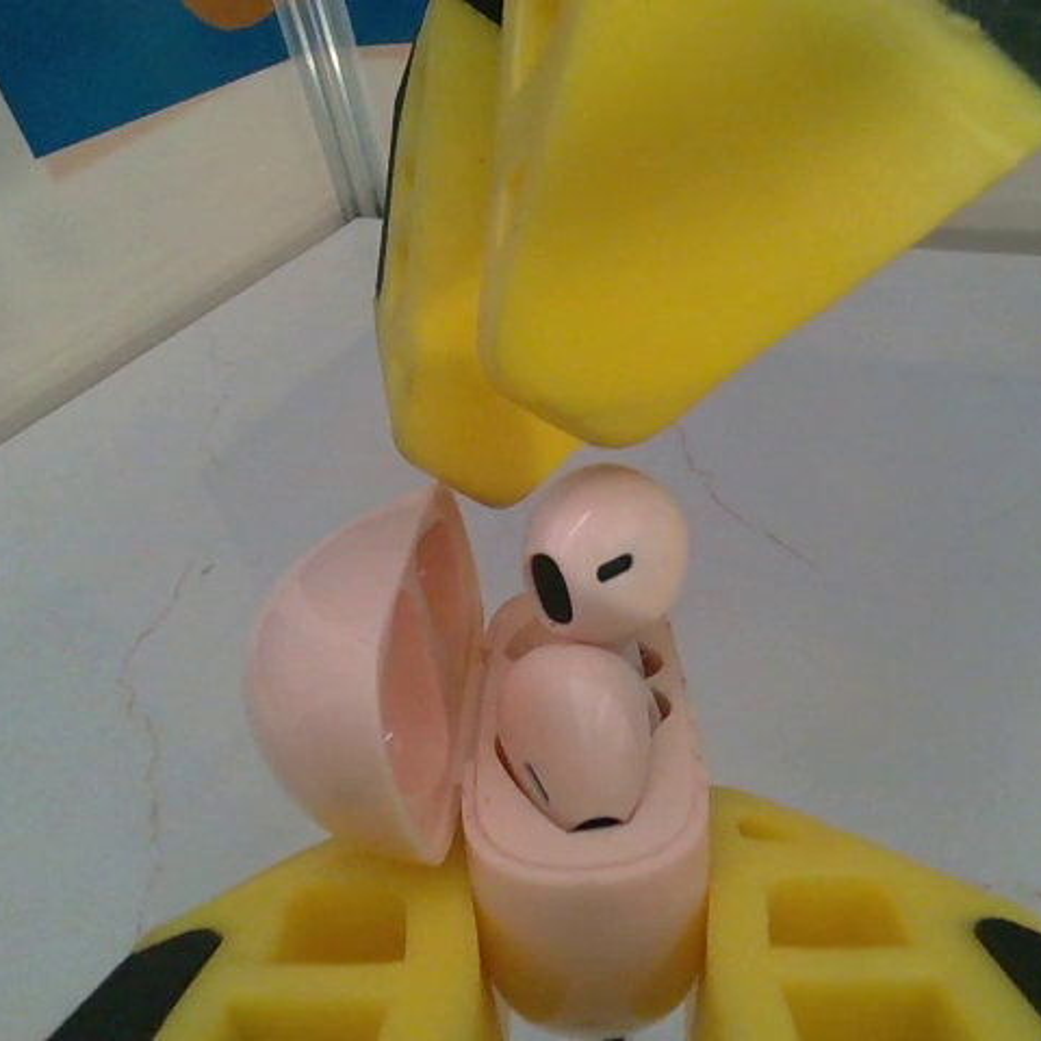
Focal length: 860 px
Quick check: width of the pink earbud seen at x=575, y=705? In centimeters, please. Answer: Around 1.2cm, I'd say.
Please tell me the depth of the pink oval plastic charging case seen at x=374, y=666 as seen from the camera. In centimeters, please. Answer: Roughly 6.1cm.
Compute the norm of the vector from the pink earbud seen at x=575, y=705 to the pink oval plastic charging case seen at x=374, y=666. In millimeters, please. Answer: It's about 16mm.
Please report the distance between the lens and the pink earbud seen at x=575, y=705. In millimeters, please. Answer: Roughly 66mm.
